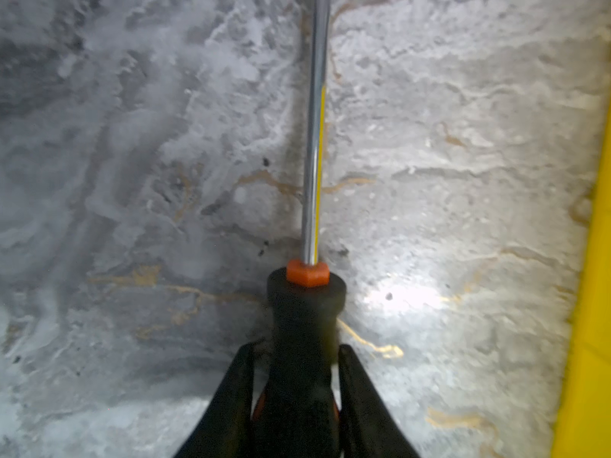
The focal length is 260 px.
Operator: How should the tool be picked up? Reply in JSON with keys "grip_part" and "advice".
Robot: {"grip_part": "handle", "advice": "Close the jaws firmly on both sides of the handle, then lift straight up."}
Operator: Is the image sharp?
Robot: No, the image looks soft and slightly blurry.
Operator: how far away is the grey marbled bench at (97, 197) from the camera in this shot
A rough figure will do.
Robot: 84 mm
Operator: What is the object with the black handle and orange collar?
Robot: It looks like a screwdriver with a slim metal shaft.
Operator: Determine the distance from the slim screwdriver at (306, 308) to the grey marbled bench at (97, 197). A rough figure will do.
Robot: 77 mm
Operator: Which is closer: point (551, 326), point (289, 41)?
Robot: point (289, 41)
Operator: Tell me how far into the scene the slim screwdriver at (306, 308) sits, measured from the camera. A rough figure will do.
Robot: 75 mm
